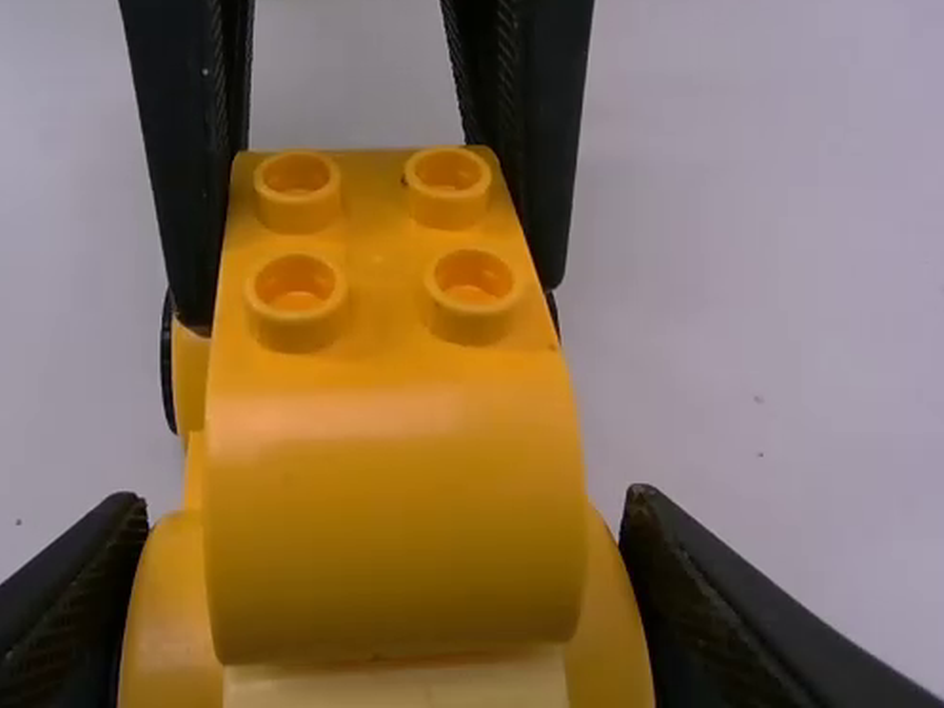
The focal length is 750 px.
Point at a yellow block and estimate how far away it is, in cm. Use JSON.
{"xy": [394, 497], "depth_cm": 6.4}
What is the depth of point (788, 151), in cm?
18.5
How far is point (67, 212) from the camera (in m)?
0.164
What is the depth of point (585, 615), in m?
0.077
